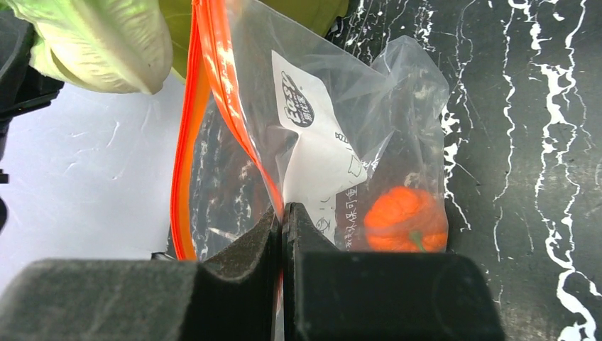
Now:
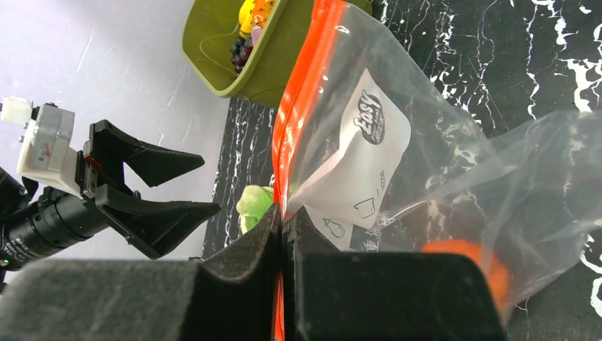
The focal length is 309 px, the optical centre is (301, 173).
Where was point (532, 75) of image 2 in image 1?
[508, 78]
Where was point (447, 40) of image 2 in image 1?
[426, 37]
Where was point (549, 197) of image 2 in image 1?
[522, 197]
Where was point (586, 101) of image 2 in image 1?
[558, 106]
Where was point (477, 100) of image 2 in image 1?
[455, 99]
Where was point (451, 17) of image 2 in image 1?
[430, 13]
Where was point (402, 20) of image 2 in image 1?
[380, 12]
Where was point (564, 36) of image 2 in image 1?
[538, 41]
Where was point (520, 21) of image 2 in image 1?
[497, 23]
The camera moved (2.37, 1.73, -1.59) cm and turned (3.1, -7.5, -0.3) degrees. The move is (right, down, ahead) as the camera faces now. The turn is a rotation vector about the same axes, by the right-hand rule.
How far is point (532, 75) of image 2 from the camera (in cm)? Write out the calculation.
Match in image 1: (508, 78)
Lens distortion: small
With the camera's turn undone = (508, 78) rotated by (-3.1, 7.5, 0.3) degrees = (569, 88)
Parallax in x = 569 − 532 = 37 px
Pixels from centre = 569 − 301 = 268 px
Depth = (focal length × move right − pixels from centre × move ahead) / parallax = (309 × 2.37 − 268 × (-1.59)) / 37 = (732.33 − (-426.12)) / 37 = 1158.45 / 37 = 31.3 cm
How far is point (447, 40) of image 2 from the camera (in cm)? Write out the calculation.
Match in image 1: (426, 37)
Lens distortion: small
With the camera's turn undone = (426, 37) rotated by (-3.1, 7.5, 0.3) degrees = (473, 49)
Parallax in x = 473 − 447 = 26 px
Pixels from centre = 473 − 301 = 172 px
Depth = (focal length × move right − pixels from centre × move ahead) / parallax = (309 × 2.37 − 172 × (-1.59)) / 26 = (732.33 − (-273.48)) / 26 = 1005.81 / 26 = 38.7 cm
